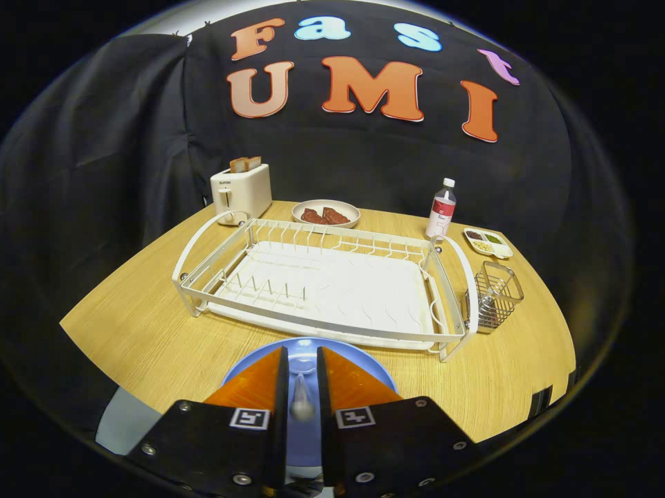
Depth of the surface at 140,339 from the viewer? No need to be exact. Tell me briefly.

Estimated at 214mm.

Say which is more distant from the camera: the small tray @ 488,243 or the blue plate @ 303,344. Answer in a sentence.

It would be the small tray.

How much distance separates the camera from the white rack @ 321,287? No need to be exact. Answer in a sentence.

That's 379mm.

